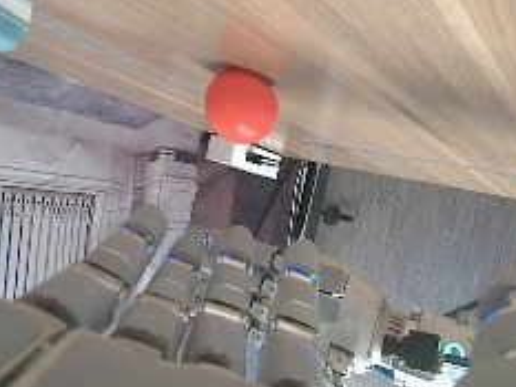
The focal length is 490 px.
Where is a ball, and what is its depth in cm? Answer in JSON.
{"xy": [242, 102], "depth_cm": 38.6}
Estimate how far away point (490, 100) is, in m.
0.312
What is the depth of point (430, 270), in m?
1.562
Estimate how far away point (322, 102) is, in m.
0.434
